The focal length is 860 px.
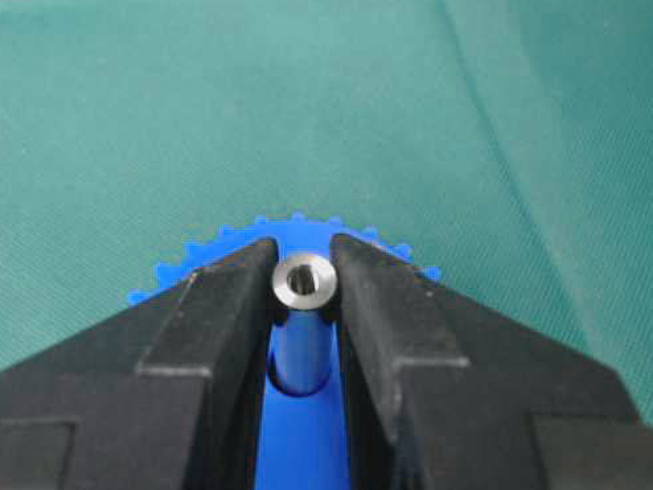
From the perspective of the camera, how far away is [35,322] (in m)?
0.205

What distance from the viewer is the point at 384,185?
9.10 inches

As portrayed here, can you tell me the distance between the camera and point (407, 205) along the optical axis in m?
0.228

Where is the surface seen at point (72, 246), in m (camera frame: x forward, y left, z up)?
(0.217, 0.065, 0.000)

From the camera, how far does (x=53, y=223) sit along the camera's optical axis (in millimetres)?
220

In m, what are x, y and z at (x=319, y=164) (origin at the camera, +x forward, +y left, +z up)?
(0.234, 0.002, 0.022)

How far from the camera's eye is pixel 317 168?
0.764 ft

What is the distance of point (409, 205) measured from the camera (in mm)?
228

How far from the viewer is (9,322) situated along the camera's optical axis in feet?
0.674

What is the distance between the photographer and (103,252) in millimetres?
216

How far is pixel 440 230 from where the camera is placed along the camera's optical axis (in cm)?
22.5

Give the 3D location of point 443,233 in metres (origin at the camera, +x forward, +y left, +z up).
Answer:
(0.225, -0.030, 0.003)
